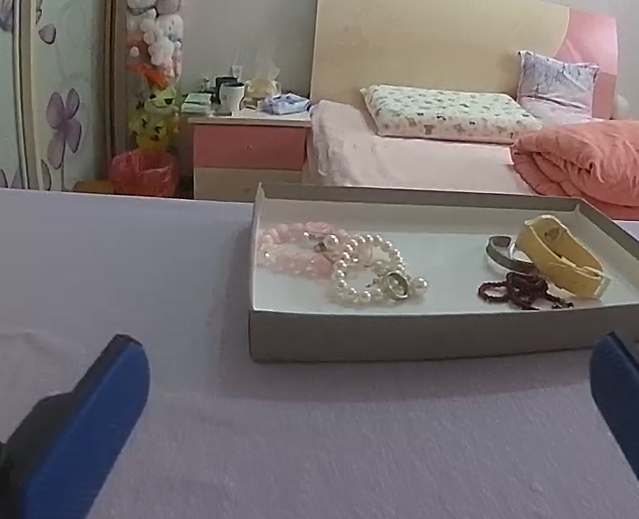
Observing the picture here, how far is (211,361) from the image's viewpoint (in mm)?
302

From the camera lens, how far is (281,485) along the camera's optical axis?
0.227m

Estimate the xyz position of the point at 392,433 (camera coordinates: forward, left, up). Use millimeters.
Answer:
(261, -35, -89)

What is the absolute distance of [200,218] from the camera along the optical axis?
0.471 metres

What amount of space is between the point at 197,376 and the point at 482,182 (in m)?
1.385

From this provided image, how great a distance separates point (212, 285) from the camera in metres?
0.376

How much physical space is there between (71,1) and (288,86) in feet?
3.313

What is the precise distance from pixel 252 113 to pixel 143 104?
0.454 m

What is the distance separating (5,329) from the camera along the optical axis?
11.81 inches

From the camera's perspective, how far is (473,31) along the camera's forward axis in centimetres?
212.0

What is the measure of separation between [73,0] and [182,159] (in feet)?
2.544

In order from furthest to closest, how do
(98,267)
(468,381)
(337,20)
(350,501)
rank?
(337,20) → (98,267) → (468,381) → (350,501)

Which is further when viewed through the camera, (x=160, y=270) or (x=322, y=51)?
(x=322, y=51)

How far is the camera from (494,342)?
31.3cm

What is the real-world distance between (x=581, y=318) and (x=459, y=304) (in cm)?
9.1

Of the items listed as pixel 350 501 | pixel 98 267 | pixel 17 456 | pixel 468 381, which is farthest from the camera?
pixel 98 267

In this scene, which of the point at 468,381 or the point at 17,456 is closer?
the point at 17,456

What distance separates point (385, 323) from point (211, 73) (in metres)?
2.106

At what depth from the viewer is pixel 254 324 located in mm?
293

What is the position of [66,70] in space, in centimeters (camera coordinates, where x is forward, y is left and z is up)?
(161.1, 87.9, 61.3)

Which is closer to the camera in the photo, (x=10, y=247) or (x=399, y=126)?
(x=10, y=247)

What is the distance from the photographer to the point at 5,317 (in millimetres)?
311

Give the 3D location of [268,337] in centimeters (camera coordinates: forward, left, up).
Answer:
(29.7, 2.8, -4.4)
